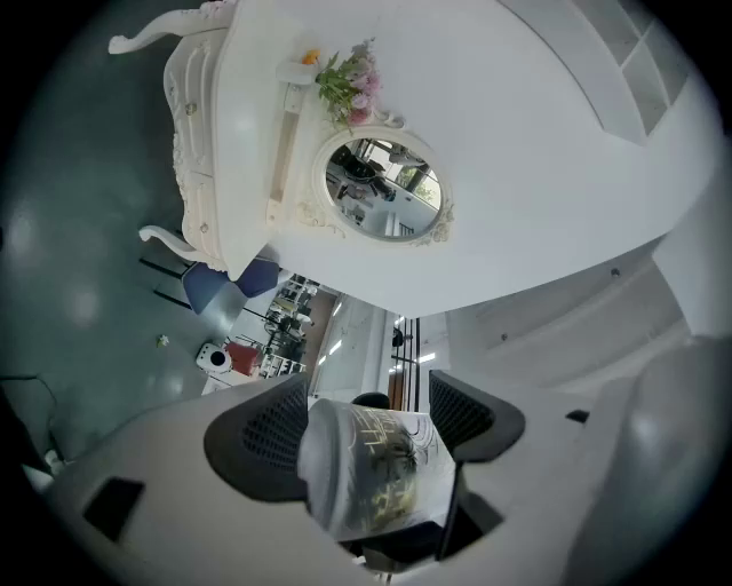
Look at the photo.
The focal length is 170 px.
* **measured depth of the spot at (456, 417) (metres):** 0.062
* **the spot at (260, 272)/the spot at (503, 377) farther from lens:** spot at (503, 377)
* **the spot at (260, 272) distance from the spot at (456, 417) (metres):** 1.324
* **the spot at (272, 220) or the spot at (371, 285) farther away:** spot at (371, 285)
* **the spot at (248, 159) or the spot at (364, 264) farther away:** spot at (364, 264)
